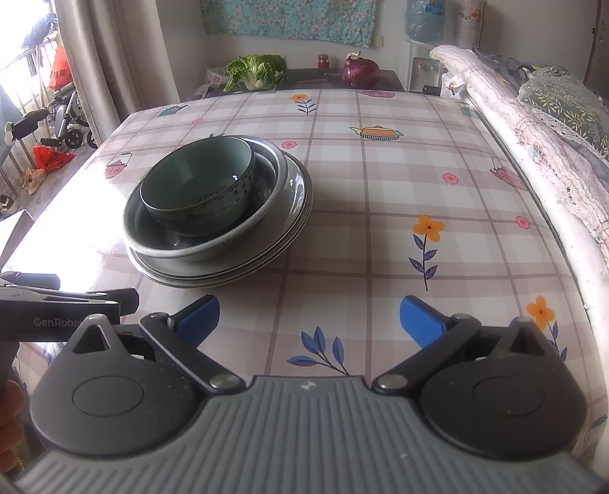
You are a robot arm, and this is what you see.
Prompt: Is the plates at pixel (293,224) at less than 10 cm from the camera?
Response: no

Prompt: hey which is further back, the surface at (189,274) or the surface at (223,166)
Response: the surface at (223,166)

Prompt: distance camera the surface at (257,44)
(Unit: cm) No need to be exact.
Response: 176 cm

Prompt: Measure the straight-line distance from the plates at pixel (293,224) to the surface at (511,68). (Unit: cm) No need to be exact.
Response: 88 cm

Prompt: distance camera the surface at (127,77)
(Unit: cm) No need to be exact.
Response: 123 cm

